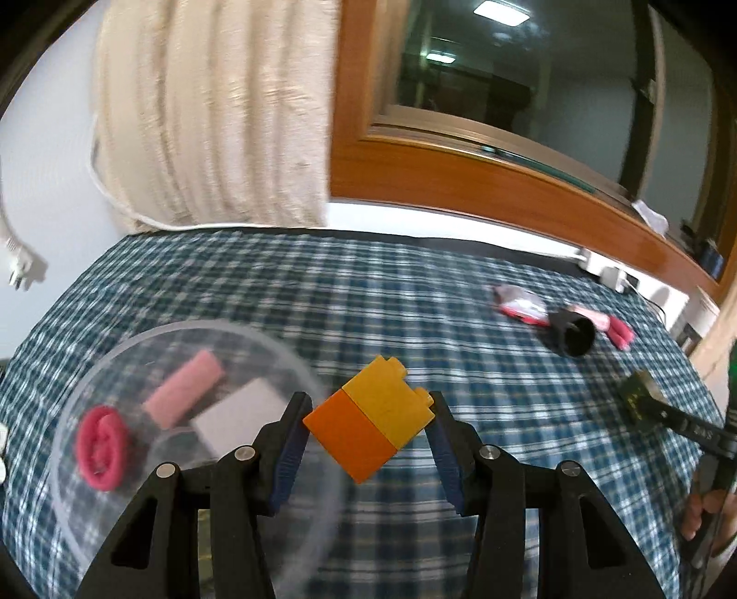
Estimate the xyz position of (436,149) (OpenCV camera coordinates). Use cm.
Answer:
(10.1, -26.6, 36.7)

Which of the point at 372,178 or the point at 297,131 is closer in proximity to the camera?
the point at 297,131

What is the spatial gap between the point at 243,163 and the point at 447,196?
1.079 ft

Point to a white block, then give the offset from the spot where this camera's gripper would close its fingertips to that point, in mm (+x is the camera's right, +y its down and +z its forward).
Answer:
(230, 416), offset (-85, 21, 21)

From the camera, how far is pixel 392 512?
147 millimetres

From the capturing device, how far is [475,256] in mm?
438

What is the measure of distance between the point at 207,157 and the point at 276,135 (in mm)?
112

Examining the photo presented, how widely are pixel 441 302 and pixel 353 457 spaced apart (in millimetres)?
262

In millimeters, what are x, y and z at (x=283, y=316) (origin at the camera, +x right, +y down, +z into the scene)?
(-87, -7, 277)

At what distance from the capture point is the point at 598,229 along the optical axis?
423 mm

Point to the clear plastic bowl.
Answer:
[83,400]

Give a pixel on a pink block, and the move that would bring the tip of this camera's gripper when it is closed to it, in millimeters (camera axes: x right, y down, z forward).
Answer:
(184,387), offset (-135, 11, 40)

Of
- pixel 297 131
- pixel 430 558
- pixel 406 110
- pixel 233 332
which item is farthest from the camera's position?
pixel 406 110

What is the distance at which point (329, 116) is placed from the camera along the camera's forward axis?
323 mm

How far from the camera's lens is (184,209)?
0.393 metres

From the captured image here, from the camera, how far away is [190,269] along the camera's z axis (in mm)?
326

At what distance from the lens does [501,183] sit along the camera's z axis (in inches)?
15.54

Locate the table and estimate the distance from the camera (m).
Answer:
(322, 314), 0.286 m

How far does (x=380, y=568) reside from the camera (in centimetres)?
11.8

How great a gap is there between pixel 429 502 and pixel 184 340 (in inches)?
8.84

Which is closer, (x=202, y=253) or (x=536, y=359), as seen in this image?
(x=536, y=359)
